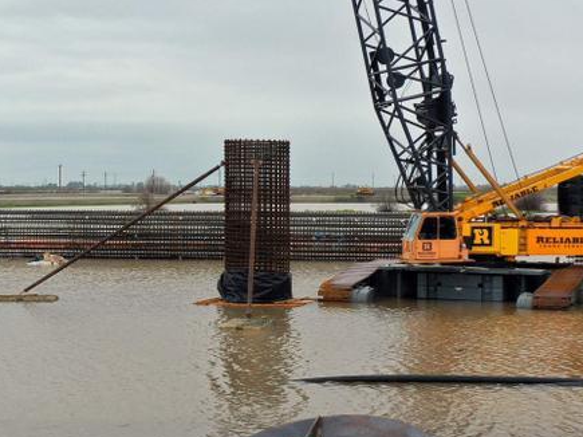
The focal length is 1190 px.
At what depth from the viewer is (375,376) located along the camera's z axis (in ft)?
46.8

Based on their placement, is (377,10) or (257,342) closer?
(257,342)

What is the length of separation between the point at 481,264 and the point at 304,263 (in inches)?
382

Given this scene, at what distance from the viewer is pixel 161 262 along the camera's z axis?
34.0m

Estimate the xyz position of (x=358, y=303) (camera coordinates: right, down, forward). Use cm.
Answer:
(132, 170, 2395)

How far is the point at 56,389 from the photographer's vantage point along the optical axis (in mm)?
13361

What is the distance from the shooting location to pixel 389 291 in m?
25.9

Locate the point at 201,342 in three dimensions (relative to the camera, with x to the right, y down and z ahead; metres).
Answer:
(-1.33, 1.83, 17.52)

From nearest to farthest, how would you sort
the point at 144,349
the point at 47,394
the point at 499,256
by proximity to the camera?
the point at 47,394 < the point at 144,349 < the point at 499,256

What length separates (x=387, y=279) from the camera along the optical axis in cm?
2581

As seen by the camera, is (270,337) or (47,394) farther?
(270,337)

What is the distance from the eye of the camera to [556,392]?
13.6 metres

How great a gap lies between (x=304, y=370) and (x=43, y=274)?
1641 cm

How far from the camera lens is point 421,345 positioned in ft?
58.6

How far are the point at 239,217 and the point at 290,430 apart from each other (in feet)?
49.4

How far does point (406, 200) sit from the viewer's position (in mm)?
29573

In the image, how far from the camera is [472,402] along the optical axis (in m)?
12.9

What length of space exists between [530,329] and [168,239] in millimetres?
16739

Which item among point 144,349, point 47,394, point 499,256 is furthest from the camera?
point 499,256

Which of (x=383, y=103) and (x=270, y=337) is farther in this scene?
(x=383, y=103)

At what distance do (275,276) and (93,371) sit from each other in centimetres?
839

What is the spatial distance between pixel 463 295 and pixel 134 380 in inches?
484

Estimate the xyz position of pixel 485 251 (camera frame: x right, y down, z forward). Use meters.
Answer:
(4.09, 0.69, 25.48)
